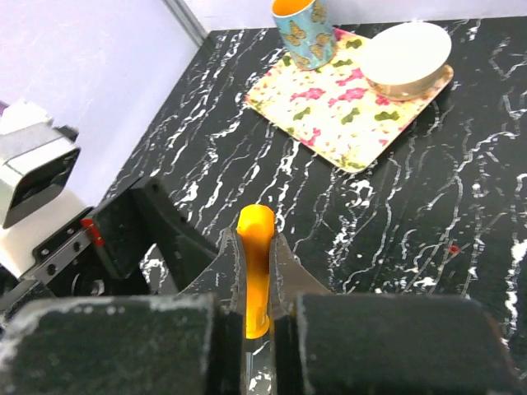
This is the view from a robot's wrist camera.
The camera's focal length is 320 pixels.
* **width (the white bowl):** 11.6 centimeters.
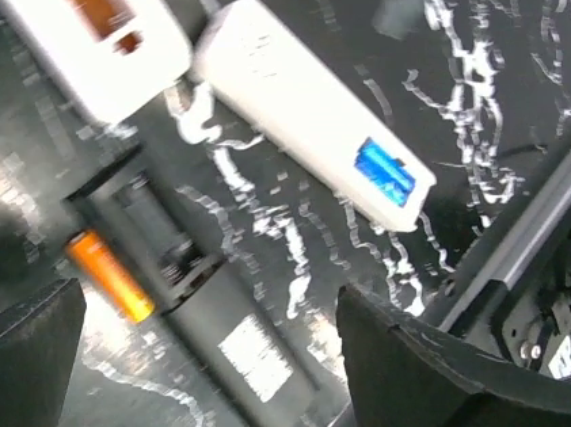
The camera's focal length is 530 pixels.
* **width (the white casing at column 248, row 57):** 4.2 centimeters.
